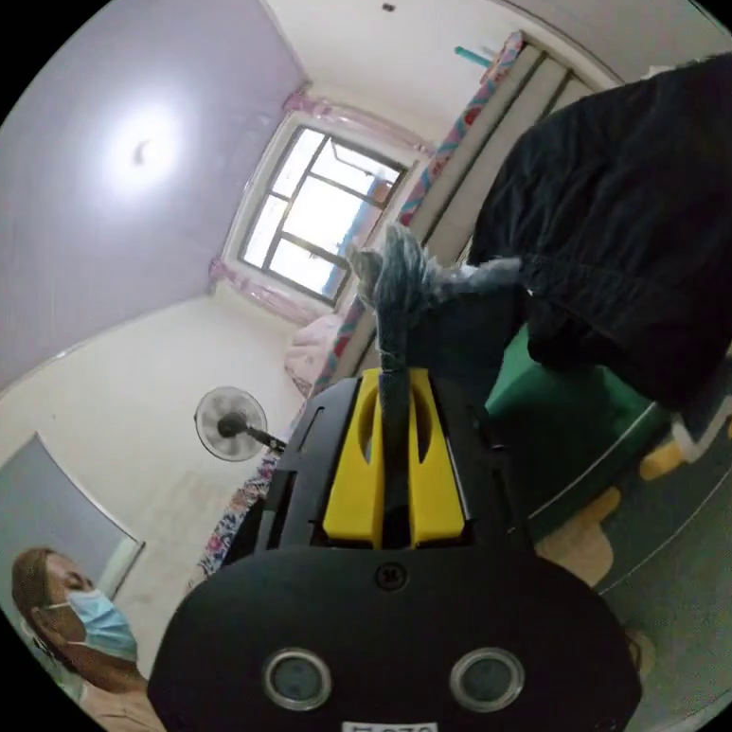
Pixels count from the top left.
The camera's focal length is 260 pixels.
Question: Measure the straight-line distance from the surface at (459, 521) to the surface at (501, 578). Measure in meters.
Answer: Roughly 0.020 m.

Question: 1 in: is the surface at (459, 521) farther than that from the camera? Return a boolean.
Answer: True

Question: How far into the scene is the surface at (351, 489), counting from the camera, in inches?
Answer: Approximately 2.7 in.

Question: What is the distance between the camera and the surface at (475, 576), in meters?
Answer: Maybe 0.040 m.

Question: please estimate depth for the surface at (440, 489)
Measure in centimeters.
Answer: It's roughly 6.6 cm from the lens.

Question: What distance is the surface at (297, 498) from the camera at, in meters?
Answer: I'd estimate 0.067 m.

